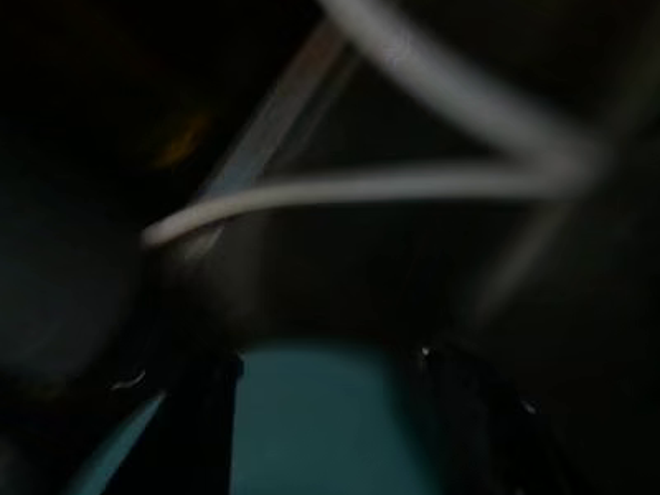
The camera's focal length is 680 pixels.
Of pixel (479, 485) and pixel (96, 363), the shallower in depth is pixel (479, 485).
Pixel (216, 218) is at a depth of 28.6 cm.
Pixel (60, 319) is at a depth of 25.3 cm.
From the viewpoint of this photo, pixel (464, 467) is 8.0 cm away.
Pixel (60, 319) and pixel (96, 363) are 2.5 cm apart.
Going straight from pixel (216, 218) to pixel (464, 467) covers 22.0 cm.
